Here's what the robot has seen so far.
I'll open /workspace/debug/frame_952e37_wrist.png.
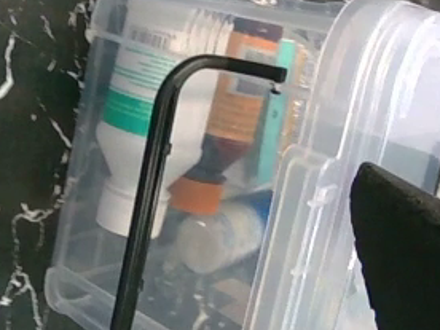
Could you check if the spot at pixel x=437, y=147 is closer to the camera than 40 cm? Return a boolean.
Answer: true
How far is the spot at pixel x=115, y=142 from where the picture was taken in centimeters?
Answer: 25.6
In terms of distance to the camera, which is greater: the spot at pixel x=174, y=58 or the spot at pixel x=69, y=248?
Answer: spot at pixel x=69, y=248
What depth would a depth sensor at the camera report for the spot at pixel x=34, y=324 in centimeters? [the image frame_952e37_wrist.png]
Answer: 28.5
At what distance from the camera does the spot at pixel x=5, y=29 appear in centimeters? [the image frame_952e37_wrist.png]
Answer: 22.0
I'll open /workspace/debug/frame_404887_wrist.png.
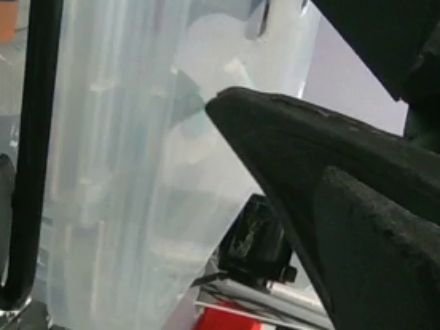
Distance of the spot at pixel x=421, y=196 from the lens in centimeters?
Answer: 14.7
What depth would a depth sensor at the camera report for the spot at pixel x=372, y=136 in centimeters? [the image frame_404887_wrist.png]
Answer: 15.2
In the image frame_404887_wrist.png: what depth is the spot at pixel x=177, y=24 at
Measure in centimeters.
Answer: 13.2
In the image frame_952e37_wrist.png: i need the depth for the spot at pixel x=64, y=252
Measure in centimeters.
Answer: 27.9
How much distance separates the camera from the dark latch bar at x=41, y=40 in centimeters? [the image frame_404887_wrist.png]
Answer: 11.4
